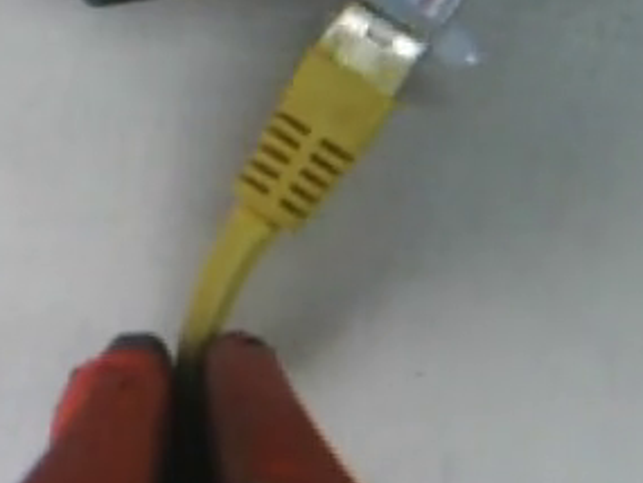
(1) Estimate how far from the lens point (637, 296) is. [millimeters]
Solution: The camera is 139 millimeters from point (637, 296).
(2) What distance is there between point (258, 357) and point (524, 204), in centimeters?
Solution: ~4 centimeters
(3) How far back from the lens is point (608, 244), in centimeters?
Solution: 14 centimeters, roughly.
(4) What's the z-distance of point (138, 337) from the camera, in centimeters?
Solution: Roughly 11 centimeters from the viewpoint.
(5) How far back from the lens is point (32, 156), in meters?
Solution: 0.13 meters, roughly.
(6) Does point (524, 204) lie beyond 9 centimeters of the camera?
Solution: Yes.
